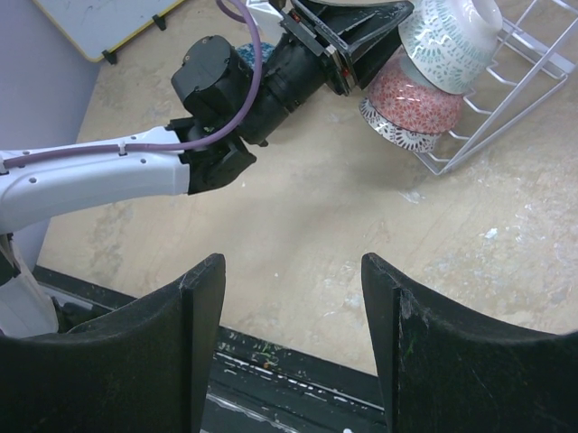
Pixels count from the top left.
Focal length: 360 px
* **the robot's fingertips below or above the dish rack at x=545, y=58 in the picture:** Below.
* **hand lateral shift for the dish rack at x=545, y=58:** Right 249mm.
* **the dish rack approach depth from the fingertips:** 261mm.
